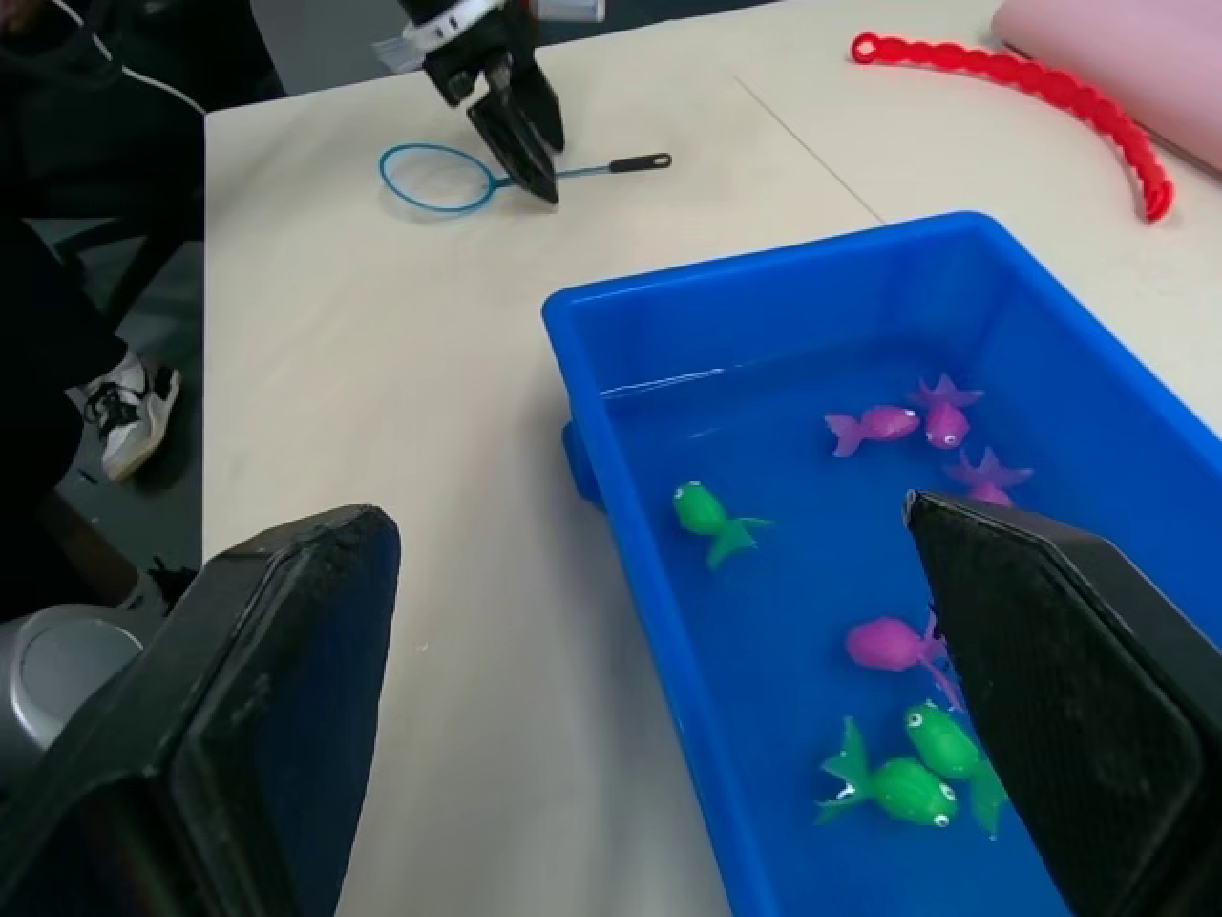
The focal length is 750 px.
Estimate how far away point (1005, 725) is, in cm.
7.7
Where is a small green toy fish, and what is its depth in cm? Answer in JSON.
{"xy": [697, 511], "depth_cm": 28.3}
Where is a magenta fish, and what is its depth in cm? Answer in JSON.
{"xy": [884, 644], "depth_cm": 24.5}
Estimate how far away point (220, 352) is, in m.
0.394
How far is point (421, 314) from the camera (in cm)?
40.7
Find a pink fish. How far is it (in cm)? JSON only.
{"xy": [884, 425], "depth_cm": 31.0}
